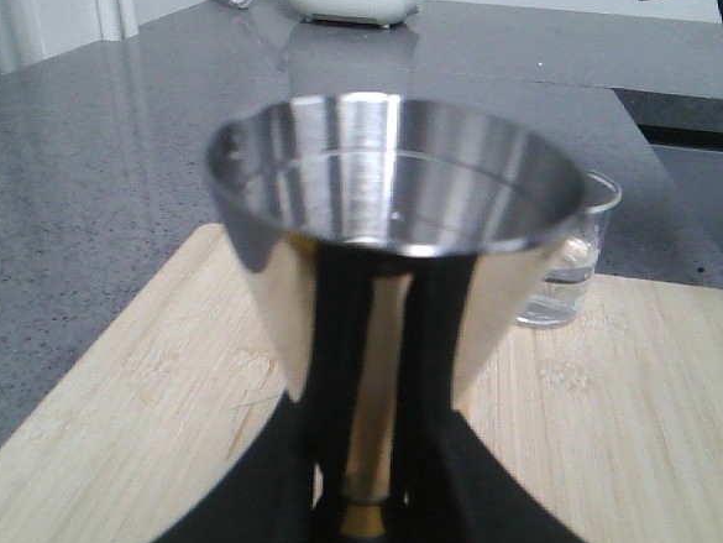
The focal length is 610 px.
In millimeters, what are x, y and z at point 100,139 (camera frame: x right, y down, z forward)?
(-204, -104, 481)

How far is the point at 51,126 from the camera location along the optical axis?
498mm

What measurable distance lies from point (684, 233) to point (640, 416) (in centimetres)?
21.7

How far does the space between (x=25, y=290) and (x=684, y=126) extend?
700 millimetres

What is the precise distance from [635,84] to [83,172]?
609mm

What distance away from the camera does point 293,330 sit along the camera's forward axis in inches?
2.80

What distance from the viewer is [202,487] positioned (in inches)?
7.56

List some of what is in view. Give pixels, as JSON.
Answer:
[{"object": "jigger", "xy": [392, 244]}]

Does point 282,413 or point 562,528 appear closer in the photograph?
point 562,528

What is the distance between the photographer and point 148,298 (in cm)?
27.4

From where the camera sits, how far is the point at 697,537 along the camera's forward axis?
18.5cm

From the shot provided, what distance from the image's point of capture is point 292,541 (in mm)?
69

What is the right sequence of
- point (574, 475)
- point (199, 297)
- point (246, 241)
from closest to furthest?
point (246, 241) < point (574, 475) < point (199, 297)

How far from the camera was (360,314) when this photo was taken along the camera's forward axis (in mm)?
63

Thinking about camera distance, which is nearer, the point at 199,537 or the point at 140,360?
the point at 199,537

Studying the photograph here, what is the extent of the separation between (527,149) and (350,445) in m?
0.047

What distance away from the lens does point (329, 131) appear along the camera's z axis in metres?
0.091

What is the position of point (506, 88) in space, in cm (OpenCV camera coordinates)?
(16.1, -20.4, 67.5)
